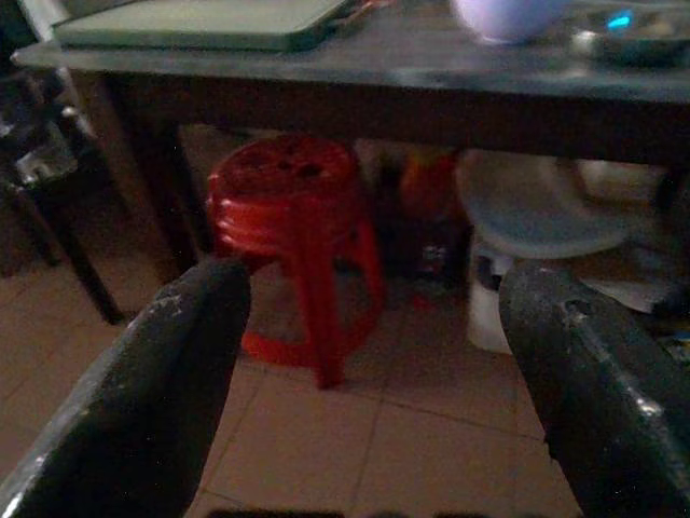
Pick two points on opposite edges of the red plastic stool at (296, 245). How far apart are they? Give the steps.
Actual size ≈ 55.4 cm
Opposite edges: (271, 138), (329, 387)
Apparent size = √((329 - 271)² + (387 - 138)²) = 256 px
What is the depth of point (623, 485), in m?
0.06
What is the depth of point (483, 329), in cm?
102.9
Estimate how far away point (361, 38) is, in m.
0.55
